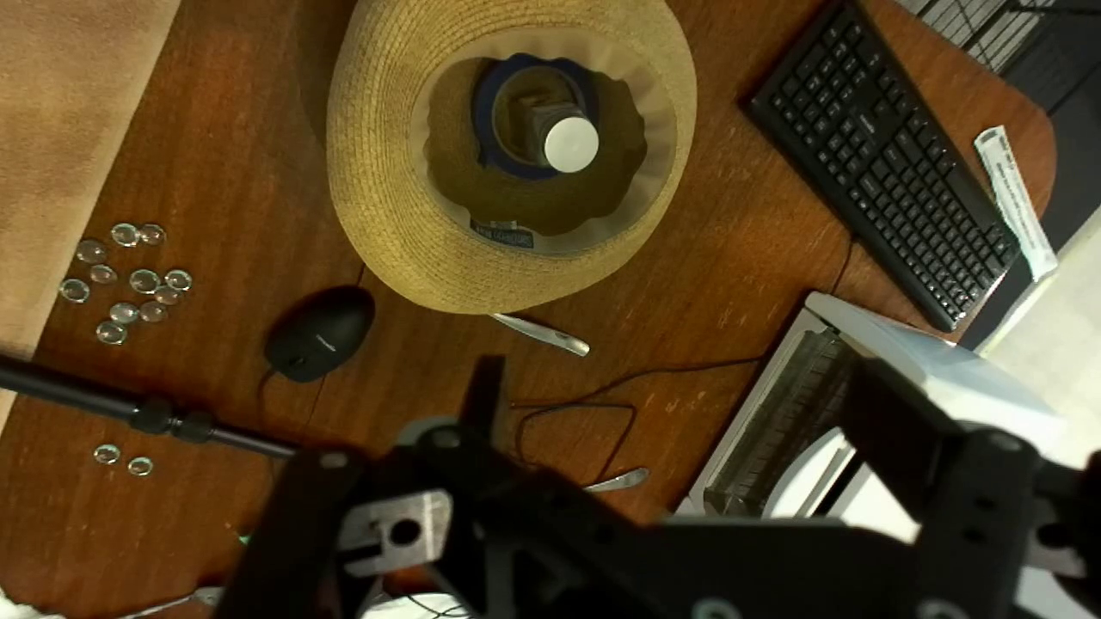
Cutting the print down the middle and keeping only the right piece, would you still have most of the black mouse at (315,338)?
no
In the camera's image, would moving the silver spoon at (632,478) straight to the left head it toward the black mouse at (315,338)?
yes
